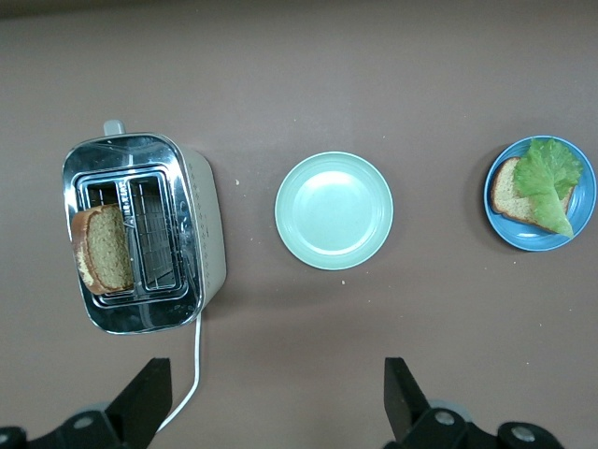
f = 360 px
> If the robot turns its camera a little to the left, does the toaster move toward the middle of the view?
yes
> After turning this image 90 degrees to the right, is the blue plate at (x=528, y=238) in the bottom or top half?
bottom
